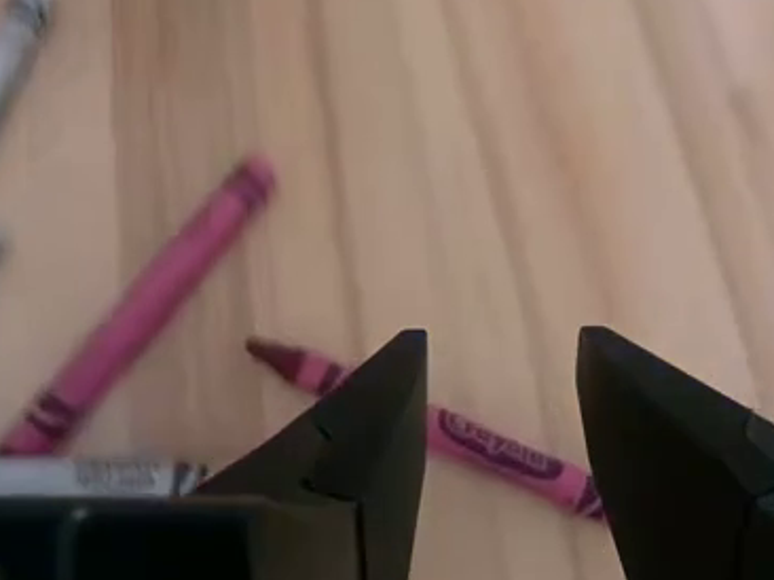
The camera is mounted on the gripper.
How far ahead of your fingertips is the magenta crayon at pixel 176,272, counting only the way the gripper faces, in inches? About 1.6 inches, forward only.
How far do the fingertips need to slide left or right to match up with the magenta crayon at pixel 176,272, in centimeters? 6.9 centimeters to the left, approximately.
